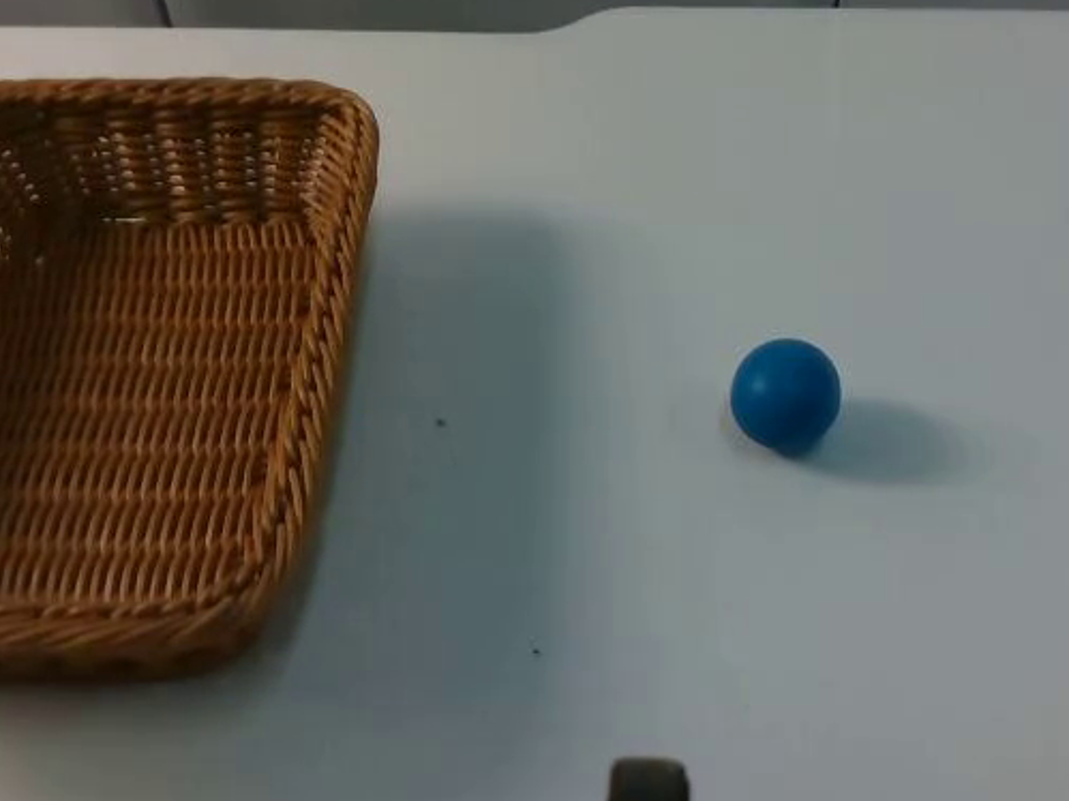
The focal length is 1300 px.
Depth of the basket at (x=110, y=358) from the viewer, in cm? 55.2 centimetres
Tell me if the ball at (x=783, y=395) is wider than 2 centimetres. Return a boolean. true
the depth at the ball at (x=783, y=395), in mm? 496 millimetres
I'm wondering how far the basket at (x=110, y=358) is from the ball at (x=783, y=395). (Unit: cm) 28.1 centimetres
